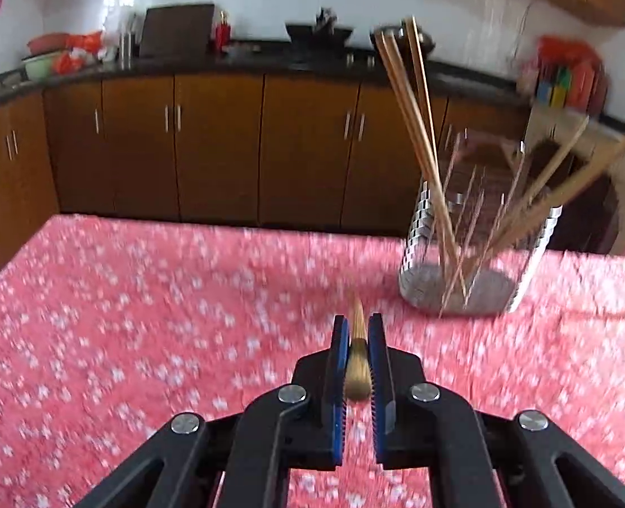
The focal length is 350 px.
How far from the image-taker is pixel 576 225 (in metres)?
1.054

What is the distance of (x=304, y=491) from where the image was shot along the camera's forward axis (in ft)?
0.597

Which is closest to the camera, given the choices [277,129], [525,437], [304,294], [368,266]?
[525,437]

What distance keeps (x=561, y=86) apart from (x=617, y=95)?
0.382m

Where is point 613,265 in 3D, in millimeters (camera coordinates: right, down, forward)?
(523, 28, 440)

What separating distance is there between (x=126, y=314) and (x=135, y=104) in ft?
4.254

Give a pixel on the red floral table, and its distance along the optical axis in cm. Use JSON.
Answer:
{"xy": [136, 323], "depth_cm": 28.6}

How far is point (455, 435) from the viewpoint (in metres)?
0.059

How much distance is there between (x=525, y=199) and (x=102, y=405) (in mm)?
422

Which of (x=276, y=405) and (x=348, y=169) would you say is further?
(x=348, y=169)

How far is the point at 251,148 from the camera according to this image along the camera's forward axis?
1.372 metres

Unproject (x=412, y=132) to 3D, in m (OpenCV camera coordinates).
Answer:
(0.078, -0.097, 0.256)

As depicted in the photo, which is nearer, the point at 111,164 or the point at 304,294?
the point at 304,294

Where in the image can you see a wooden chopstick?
[356, 357]

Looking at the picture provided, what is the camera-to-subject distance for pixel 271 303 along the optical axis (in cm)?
32.9

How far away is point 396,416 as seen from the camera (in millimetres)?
72

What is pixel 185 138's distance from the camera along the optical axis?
4.373ft

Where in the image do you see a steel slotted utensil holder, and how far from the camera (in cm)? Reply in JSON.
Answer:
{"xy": [473, 261], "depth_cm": 32.5}

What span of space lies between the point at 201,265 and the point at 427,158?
0.255 m

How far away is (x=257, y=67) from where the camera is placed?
3.881ft
